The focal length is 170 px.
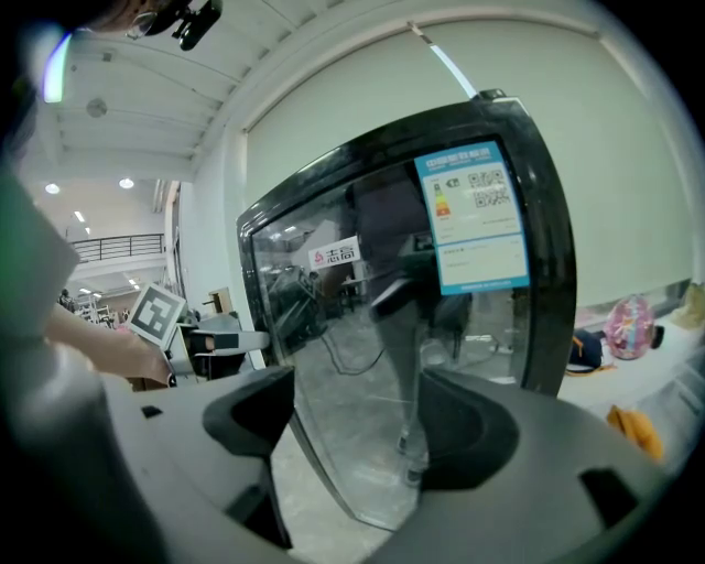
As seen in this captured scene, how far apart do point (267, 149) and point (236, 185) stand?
41.9 centimetres

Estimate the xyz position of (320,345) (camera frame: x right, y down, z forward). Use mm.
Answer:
(-40, 73, 188)

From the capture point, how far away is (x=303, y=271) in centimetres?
18.0

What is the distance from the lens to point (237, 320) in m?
1.13

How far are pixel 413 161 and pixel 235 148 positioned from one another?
6.483ft

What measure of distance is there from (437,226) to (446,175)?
40 mm

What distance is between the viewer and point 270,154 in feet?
3.47

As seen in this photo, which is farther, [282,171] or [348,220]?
[282,171]

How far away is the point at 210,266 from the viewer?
4.359 feet

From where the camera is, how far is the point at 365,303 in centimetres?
15.1

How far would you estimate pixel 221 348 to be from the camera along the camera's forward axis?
0.556ft

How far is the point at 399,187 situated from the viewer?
0.394 feet

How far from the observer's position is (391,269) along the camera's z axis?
5.27 inches

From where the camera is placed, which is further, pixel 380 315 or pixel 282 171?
pixel 282 171

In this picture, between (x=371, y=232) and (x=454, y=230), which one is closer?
(x=454, y=230)

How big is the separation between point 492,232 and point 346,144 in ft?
0.47

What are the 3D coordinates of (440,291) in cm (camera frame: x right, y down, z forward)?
(6.6, 0.6, 11.9)
